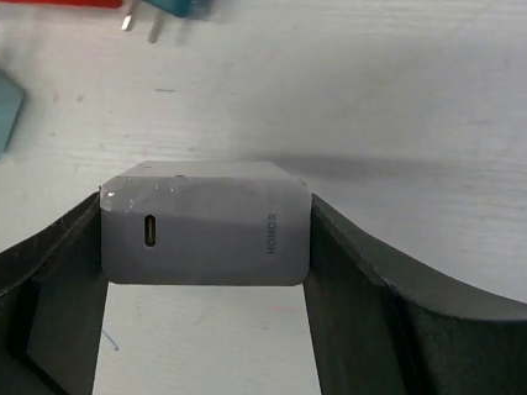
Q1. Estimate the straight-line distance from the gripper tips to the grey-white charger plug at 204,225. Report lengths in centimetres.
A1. 2.5 cm

